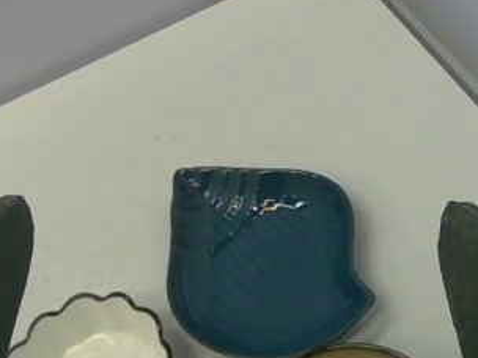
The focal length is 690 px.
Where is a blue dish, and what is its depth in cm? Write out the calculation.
Pixel: (272, 295)
Opposite edges: (170, 263), (352, 263)
Apparent size = 352 − 170 = 182 px
True size ≈ 14.7 cm
Depth = focal length × true size / apparent size = 690 × 14.7 / 182 = 55.7 cm
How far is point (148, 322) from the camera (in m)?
0.508
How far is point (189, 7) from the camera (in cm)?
80.8
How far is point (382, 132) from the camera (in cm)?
60.8
